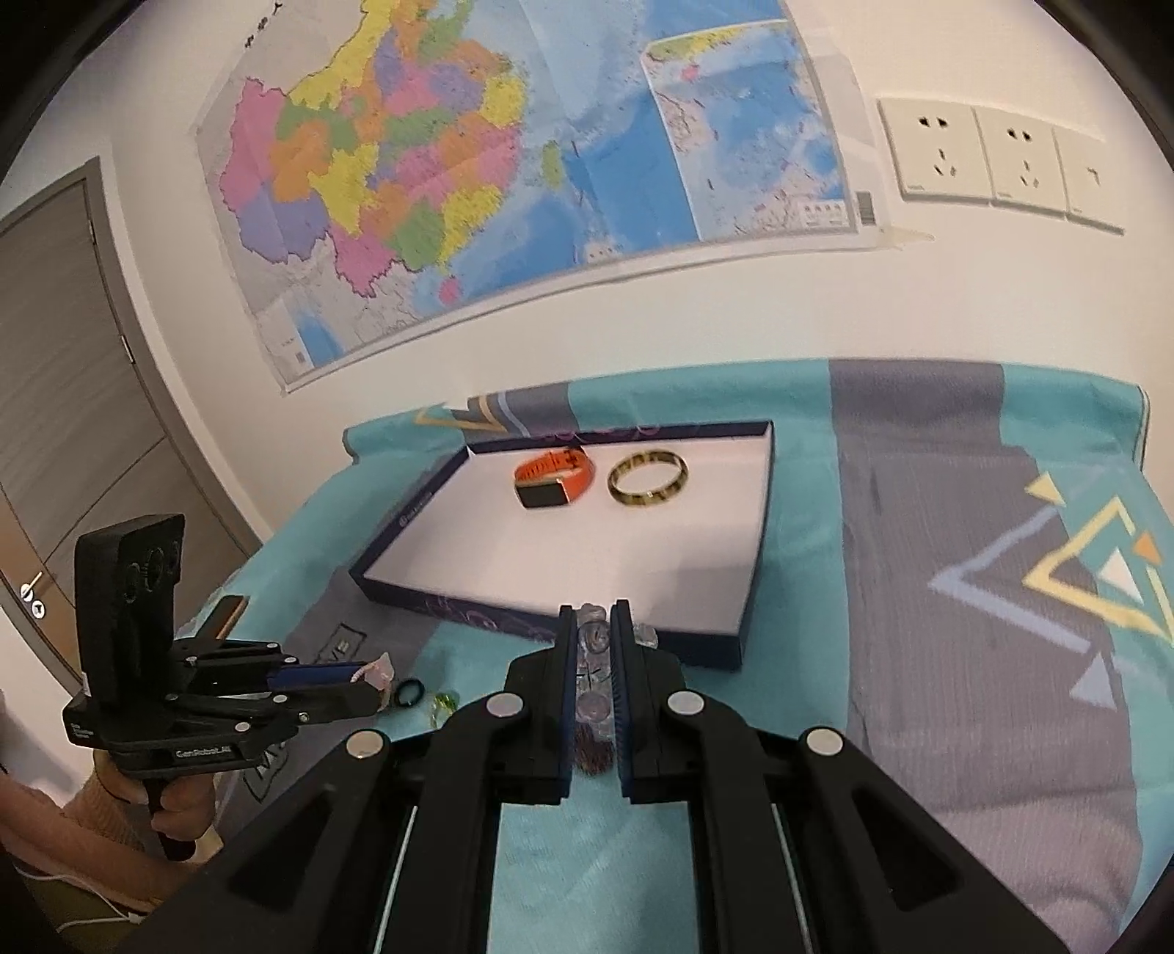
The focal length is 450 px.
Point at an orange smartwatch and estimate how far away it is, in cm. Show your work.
Location: (552, 481)
Opposite edges: (517, 494), (593, 464)
Size in the image = √((593 − 517)² + (494 − 464)²) = 82 px
True size ≈ 6.5 cm
Depth = focal length × true size ÷ size in the image = 450 × 6.5 ÷ 82 = 35.7 cm
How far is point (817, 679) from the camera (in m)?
0.18
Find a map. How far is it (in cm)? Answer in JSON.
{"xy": [405, 164], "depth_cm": 34.9}
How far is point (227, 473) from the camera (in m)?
1.12
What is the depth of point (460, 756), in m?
0.06
